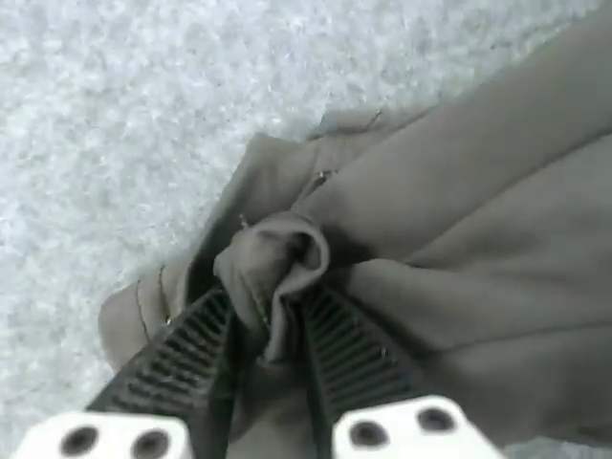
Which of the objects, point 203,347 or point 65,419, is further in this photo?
point 203,347

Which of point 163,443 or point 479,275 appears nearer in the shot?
point 163,443

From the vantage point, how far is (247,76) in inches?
5.22

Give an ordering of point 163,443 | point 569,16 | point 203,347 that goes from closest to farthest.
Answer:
1. point 163,443
2. point 203,347
3. point 569,16

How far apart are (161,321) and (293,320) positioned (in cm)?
3.8

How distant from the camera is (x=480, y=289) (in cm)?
11.7

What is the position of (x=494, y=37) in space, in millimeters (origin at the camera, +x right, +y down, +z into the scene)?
(58, -55, 130)

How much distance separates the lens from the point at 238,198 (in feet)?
0.41

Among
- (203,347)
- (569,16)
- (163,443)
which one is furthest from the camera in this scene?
(569,16)

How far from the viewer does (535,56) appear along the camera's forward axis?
119 millimetres

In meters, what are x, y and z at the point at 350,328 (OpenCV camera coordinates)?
(0.012, 0.025, 0.104)

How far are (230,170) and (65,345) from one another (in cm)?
7.5

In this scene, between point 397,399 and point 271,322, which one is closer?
point 397,399

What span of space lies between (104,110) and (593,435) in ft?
0.56

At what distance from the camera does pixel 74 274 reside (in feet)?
0.44

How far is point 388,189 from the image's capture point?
120mm

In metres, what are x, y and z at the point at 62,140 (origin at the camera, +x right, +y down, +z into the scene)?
(-0.074, -0.026, 0.135)

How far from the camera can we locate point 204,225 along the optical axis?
0.13 m

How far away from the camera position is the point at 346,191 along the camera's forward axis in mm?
122

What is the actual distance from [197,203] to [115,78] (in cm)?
4.6

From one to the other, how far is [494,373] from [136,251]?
0.11 m

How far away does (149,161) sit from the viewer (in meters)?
0.13

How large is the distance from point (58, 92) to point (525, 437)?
0.548 ft
